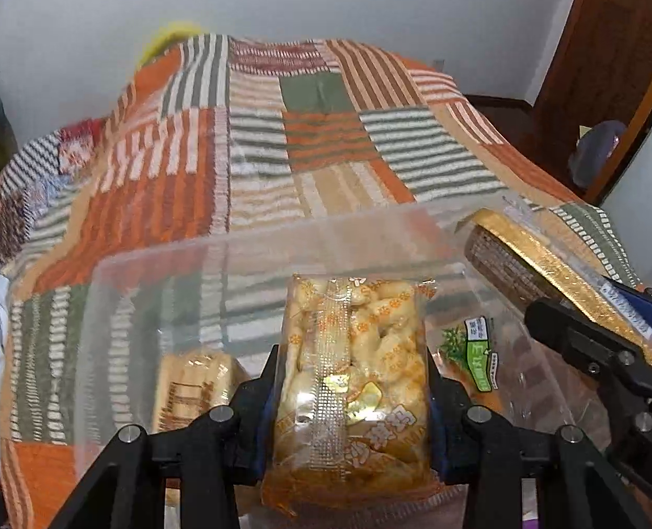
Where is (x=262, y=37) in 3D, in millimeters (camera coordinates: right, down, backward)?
(-285, -946, -1083)

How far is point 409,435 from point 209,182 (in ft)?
1.11

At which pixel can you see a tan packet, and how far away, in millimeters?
(194, 384), 121 millimeters

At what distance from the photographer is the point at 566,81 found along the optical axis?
1306 mm

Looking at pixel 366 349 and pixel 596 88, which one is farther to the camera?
pixel 596 88

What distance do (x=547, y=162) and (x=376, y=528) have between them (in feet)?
6.17

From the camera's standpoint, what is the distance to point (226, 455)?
65mm

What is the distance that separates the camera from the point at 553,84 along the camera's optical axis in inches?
55.62

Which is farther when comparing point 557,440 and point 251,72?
point 251,72

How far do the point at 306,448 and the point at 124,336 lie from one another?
0.17 meters

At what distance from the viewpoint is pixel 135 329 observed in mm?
188

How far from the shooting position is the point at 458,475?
0.197 feet

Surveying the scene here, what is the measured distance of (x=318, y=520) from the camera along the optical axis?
12.8cm

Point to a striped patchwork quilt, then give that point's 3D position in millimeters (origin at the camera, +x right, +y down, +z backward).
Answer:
(330, 143), at (4, -160, -407)

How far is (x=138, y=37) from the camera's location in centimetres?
86.2

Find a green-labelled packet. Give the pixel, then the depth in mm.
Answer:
(477,352), 139 mm

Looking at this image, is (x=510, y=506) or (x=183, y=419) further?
(x=183, y=419)

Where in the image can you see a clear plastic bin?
(256, 269)

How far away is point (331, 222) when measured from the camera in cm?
16.1

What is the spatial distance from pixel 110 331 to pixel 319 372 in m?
0.18

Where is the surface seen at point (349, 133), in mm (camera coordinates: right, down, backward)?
(30, -183, -420)
